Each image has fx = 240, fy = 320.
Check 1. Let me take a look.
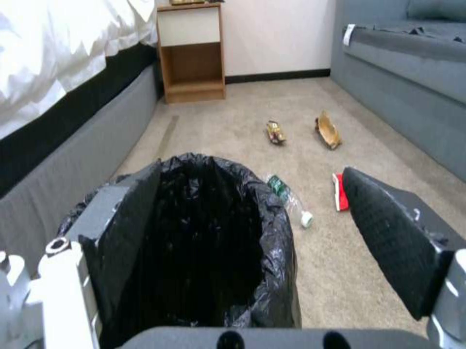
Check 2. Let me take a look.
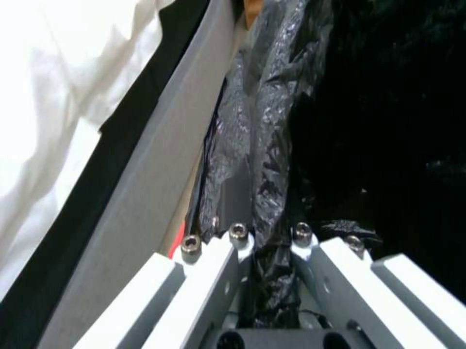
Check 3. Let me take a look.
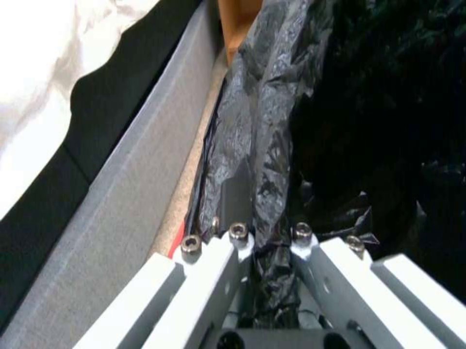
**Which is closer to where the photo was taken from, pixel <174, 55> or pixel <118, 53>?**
Pixel <118, 53>.

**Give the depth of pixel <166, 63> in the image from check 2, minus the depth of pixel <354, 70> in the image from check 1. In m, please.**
-0.799m.

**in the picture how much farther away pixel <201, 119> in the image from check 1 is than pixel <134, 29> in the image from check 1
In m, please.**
0.255m.

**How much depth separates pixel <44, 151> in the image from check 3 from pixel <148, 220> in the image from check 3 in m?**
0.257m.

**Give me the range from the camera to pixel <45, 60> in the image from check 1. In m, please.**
0.562m.

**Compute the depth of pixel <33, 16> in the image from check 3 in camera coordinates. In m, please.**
0.254m.

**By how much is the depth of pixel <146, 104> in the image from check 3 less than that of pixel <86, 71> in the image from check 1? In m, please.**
0.148m.

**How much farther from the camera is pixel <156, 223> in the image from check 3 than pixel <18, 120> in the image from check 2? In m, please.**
0.318m.

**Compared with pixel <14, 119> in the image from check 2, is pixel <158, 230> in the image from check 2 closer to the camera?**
No.

